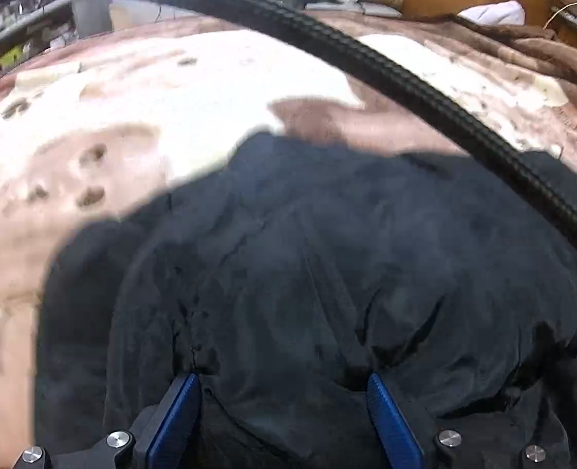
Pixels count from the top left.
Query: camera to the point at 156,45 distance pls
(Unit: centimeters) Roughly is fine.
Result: roughly 58 centimeters
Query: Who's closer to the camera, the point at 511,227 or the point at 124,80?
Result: the point at 511,227
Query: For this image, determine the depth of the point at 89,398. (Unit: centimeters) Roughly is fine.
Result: roughly 10 centimeters
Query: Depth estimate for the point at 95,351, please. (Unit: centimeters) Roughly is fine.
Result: roughly 11 centimeters
